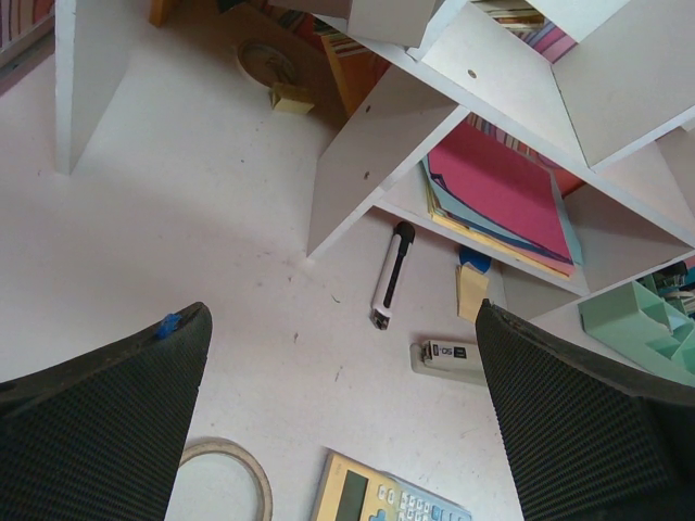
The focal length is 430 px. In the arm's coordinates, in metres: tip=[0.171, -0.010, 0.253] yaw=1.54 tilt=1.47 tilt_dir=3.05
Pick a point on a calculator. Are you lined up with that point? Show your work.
Calculator: pixel (355, 493)
Going straight down, the gripper lands at: (181, 432)
Error right in the picture ~ 0.148 m
Error up in the picture ~ -0.037 m
Picture right, in the arm's axes = (cos(yaw), sin(yaw)) = (cos(1.54), sin(1.54)) = (0.031, 1.000)
Picture up, in the arm's axes = (-sin(yaw), cos(yaw)) = (-1.000, 0.031)
Move = error right * picture right + error up * picture up = 0.148 * (0.031, 1.000) + (-0.037) * (-1.000, 0.031) = (0.042, 0.147) m
Goal = tip + move = (0.171, -0.010) + (0.042, 0.147) = (0.213, 0.137) m
Length of the move = sqrt(0.042**2 + 0.147**2) = 0.153 m
Lined up (within 0.02 m)? 0.153 >= 0.02, so no
